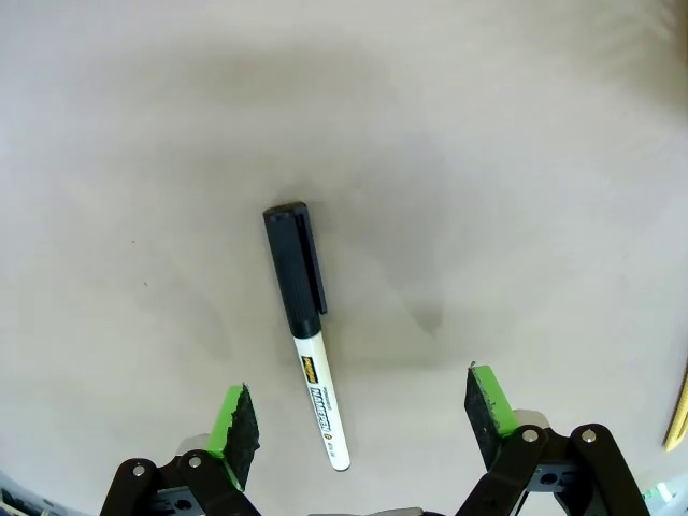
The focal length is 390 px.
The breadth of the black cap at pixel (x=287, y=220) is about 1.5 centimetres.
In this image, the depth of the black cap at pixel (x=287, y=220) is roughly 12.7 centimetres.
